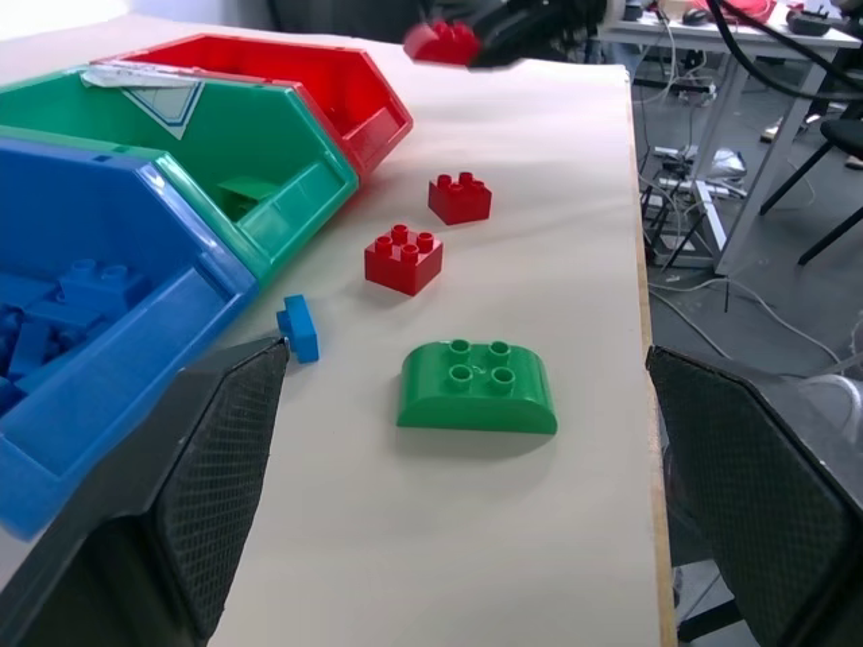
**Once the picture is rotated 180 degrees, which would have the smaller top-origin y pixel value, the green block at <460, 384> or the larger red block at <402, 262>?**
the green block

**Facing the camera, which way do I nudge the green block at <460, 384> so it gets nearer the small blue block at <294, 320>, my right or left?**
right

**If the robot exchanged the positions of the small blue block at <294, 320> and the green block at <460, 384>, would the small blue block at <294, 320> appear on the right or left of the green block at <460, 384>?**
right

